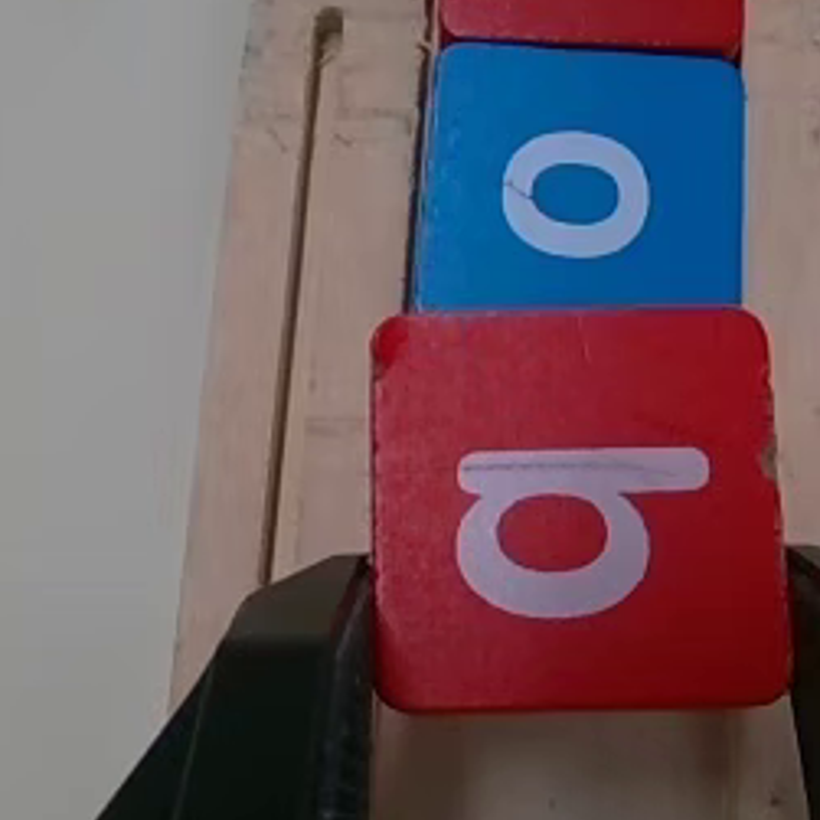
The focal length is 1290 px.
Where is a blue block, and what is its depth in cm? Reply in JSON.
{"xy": [579, 164], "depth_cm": 12.6}
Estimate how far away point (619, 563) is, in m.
0.10
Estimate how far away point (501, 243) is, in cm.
12.4
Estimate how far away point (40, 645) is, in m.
0.13
